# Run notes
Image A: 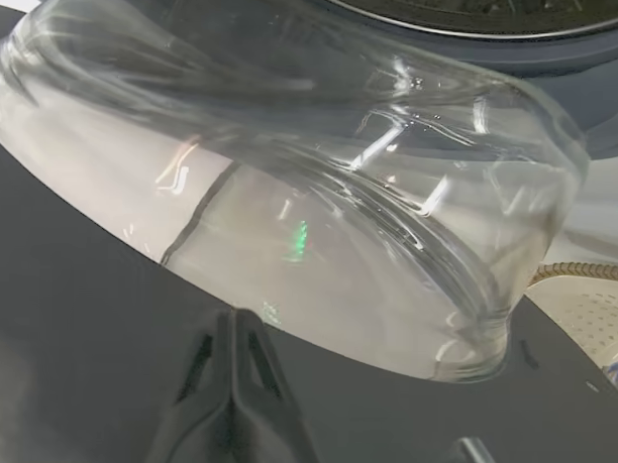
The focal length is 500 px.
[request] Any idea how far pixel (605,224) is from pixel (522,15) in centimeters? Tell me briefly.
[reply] Straight-line distance, pixel (605,224) to pixel (522,15): 16.5 cm.
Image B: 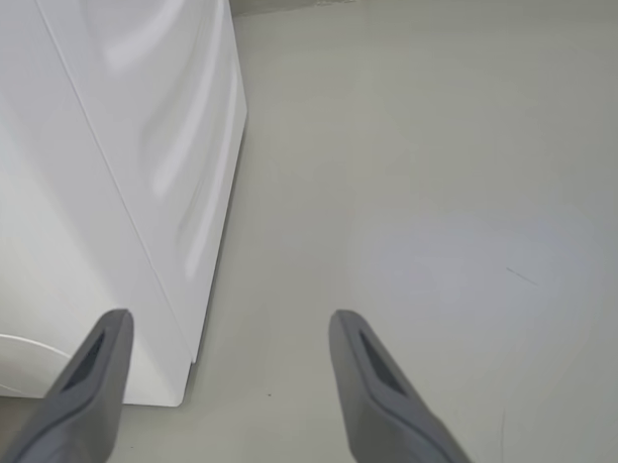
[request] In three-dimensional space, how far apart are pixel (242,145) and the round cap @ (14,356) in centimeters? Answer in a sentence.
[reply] In the real scene, pixel (242,145) and the round cap @ (14,356) are separated by 38.8 cm, point to point.
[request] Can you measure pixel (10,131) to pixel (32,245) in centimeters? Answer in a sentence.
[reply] distance from pixel (10,131) to pixel (32,245) is roughly 7.0 cm
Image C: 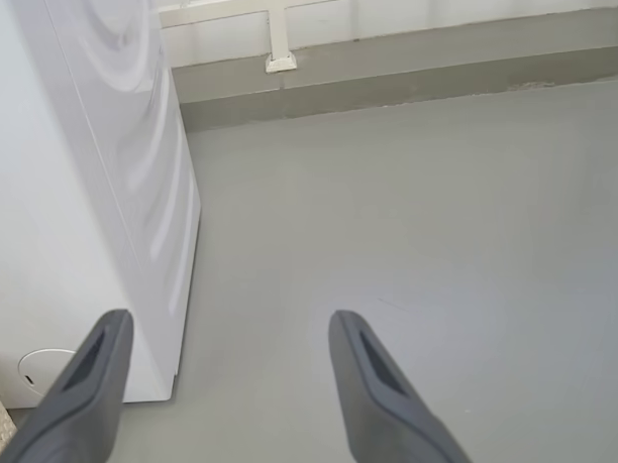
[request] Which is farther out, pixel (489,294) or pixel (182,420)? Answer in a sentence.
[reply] Of pixel (489,294) and pixel (182,420), the one farther from the camera is pixel (489,294).
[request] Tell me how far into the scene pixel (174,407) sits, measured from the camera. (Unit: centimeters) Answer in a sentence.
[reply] From the viewpoint of this photo, pixel (174,407) is 56.7 cm away.
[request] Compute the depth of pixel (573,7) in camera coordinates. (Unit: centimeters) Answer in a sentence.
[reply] Pixel (573,7) has a depth from the camera of 133.1 cm.
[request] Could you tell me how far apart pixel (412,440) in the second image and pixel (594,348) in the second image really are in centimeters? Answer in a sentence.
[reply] Pixel (594,348) in the second image lies at a distance from pixel (412,440) in the second image of about 39.1 cm.
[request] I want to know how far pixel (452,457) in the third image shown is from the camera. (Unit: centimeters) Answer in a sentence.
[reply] Looking through the camera, pixel (452,457) in the third image shown is about 7.9 cm away.
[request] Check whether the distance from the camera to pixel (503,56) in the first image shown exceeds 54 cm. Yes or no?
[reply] no
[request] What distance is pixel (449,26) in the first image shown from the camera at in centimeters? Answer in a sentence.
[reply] Seen from the camera, pixel (449,26) in the first image shown lies at a depth of 38.2 cm.
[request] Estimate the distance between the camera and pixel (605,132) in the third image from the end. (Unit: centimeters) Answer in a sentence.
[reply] The camera sees pixel (605,132) in the third image from the end at a depth of 27.5 cm.
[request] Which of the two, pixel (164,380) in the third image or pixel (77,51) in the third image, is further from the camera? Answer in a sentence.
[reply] Between pixel (77,51) in the third image and pixel (164,380) in the third image, the one that lies farther from the camera is pixel (164,380) in the third image.
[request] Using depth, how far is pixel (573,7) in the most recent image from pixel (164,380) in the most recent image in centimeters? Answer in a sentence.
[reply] The distance separating pixel (573,7) in the most recent image and pixel (164,380) in the most recent image is roughly 132.0 cm.
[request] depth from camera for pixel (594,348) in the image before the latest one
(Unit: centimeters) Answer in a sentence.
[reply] The camera depth at pixel (594,348) in the image before the latest one is 41.4 cm.
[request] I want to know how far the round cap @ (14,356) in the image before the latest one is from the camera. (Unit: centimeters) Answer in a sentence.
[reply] The camera's distance to the round cap @ (14,356) in the image before the latest one comes out to 32.2 cm.
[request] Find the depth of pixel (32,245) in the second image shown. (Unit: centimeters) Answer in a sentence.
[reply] From the lens, pixel (32,245) in the second image shown is about 23.0 cm away.
